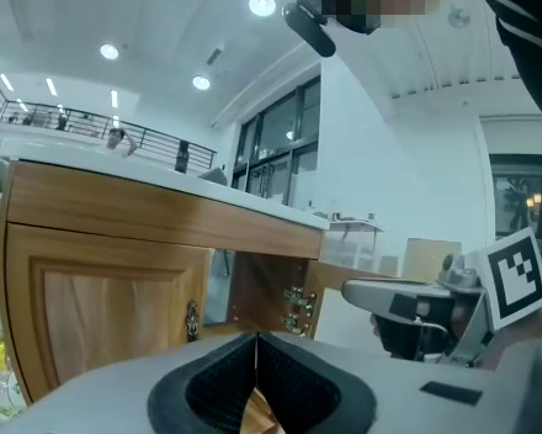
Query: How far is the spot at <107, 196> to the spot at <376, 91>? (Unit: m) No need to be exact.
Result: 2.7 meters
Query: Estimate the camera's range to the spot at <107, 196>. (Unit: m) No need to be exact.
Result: 0.2 meters
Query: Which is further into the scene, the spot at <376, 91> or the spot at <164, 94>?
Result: the spot at <164, 94>
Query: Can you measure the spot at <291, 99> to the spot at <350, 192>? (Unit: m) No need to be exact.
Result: 3.5 meters
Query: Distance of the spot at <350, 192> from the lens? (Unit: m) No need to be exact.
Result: 2.6 meters
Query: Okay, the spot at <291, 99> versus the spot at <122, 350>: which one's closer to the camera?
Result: the spot at <122, 350>
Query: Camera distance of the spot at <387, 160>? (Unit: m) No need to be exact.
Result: 2.3 meters
